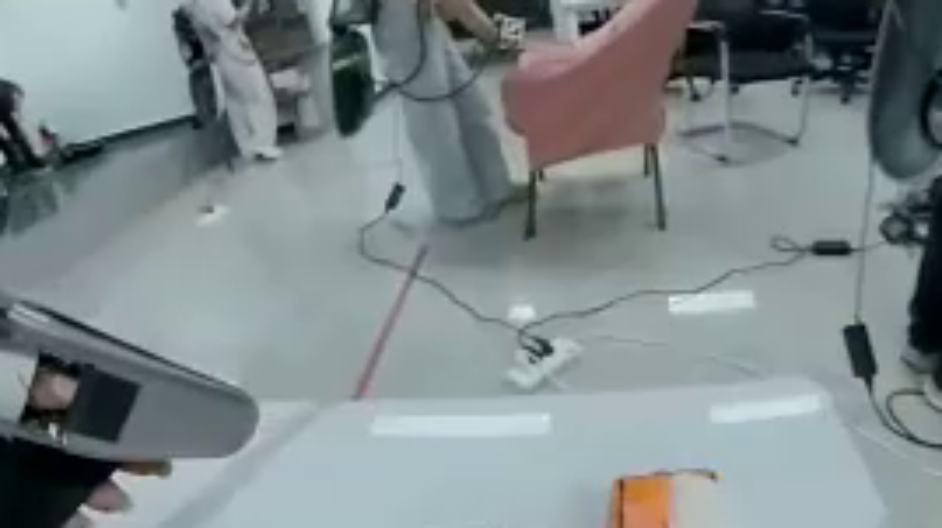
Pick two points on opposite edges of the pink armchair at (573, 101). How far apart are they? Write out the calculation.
Real size ≈ 56.5 cm
Opposite edges: (502, 91), (665, 114)
Size in the image = √((665 − 502)² + (114 − 91)²) = 165 px
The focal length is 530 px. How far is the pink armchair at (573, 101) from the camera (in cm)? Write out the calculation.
Distance = focal length × real size ÷ size in the image = 530 × 56.5 ÷ 165 = 181.5 cm
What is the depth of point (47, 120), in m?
4.355
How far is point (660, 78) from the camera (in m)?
1.701
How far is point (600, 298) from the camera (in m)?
1.534
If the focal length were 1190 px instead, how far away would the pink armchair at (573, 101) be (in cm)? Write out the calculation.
Distance = focal length × real size ÷ size in the image = 1190 × 56.5 ÷ 165 = 407.5 cm
